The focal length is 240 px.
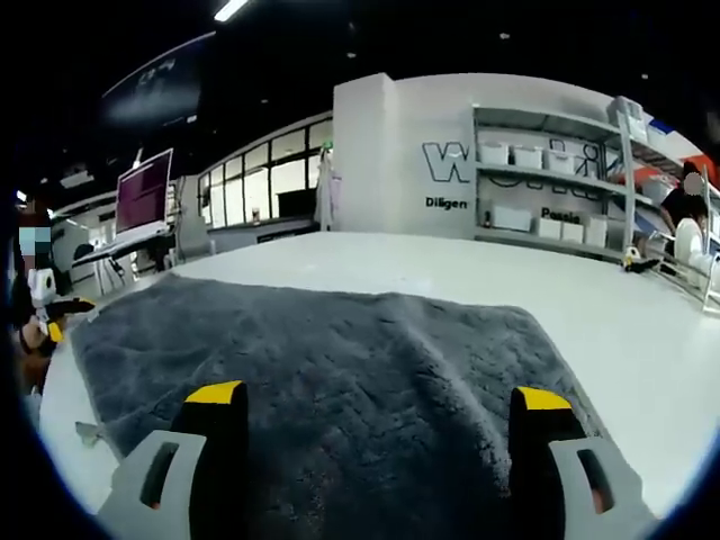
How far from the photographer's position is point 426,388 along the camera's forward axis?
0.153 metres

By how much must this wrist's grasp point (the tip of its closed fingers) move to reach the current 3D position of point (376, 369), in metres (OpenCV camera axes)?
(-0.009, 0.014, 0.051)

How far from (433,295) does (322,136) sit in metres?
4.117

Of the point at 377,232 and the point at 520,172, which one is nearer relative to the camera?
the point at 520,172

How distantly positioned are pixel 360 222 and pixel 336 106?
5.254 ft

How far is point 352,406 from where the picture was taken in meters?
0.141

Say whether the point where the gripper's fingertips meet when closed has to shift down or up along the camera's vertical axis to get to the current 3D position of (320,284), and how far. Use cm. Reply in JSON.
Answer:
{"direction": "up", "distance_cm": 5.1}

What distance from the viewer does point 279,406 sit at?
0.446ft

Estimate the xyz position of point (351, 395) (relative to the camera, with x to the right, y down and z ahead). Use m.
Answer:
(-0.016, 0.079, 0.152)

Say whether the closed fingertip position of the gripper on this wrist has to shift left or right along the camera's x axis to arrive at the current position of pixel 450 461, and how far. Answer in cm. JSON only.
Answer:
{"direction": "right", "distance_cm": 2.9}

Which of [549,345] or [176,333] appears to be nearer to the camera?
[549,345]

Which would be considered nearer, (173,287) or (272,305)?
(272,305)

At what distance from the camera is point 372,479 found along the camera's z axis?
89 mm

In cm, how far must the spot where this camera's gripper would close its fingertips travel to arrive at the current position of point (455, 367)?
7.0

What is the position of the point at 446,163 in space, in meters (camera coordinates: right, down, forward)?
(0.791, -1.298, 2.310)

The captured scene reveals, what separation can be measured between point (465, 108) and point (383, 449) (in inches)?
116.07

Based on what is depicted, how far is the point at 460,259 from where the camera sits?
577mm

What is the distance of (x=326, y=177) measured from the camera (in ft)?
8.349

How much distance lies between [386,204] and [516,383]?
8.545ft

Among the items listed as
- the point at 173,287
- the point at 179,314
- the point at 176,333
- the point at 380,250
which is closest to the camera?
the point at 176,333

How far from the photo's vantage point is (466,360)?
18.0cm

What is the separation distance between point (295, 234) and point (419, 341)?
2626 millimetres

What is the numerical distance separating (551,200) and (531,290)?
7.734ft

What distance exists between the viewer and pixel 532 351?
0.179 metres

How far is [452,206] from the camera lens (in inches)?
95.64

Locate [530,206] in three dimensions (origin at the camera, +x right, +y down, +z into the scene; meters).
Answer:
(1.635, -0.788, 2.016)

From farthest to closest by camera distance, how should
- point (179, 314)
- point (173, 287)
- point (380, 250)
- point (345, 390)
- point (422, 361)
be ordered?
point (380, 250) → point (173, 287) → point (179, 314) → point (422, 361) → point (345, 390)
